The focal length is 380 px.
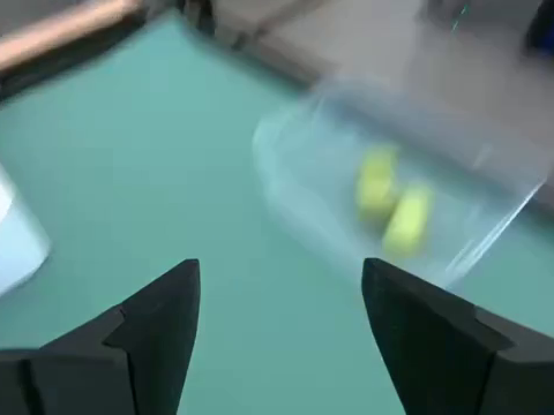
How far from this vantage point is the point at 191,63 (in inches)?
20.76

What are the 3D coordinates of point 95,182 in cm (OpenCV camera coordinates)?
(-19.6, -2.7, 38.6)

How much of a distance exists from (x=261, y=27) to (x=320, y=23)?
353 mm

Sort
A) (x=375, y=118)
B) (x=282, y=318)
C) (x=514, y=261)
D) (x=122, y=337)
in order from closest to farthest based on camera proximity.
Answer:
(x=122, y=337) < (x=282, y=318) < (x=514, y=261) < (x=375, y=118)

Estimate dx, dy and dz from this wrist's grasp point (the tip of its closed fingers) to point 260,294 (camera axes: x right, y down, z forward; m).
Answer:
(-0.016, 0.056, 0.210)

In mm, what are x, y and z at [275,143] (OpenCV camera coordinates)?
(-2, -60, 350)

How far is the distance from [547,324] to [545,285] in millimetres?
37

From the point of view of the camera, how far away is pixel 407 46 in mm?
2129

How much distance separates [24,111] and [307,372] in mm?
461

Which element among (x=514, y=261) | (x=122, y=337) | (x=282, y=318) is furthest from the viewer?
(x=514, y=261)

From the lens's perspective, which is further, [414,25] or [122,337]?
[414,25]

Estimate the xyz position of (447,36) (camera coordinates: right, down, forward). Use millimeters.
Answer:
(961, -975, 2202)

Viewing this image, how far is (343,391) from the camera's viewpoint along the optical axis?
27.7 centimetres

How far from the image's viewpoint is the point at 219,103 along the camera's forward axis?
478mm

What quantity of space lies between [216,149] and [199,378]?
0.813 ft

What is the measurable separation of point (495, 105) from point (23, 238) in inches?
80.31

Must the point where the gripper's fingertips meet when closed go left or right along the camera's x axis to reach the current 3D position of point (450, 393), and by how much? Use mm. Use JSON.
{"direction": "right", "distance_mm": 31}

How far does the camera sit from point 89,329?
0.06 metres

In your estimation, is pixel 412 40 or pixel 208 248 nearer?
pixel 208 248

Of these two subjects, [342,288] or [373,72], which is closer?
[342,288]

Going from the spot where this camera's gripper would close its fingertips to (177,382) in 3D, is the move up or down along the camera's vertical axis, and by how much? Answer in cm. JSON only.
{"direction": "down", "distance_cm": 1.9}

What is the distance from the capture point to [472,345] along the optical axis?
0.06 meters

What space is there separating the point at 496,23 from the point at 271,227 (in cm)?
257.1

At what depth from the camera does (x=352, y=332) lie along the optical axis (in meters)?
0.30

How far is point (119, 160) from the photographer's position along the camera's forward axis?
0.41 metres

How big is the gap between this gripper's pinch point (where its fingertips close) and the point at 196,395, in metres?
0.21

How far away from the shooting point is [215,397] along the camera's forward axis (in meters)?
0.27
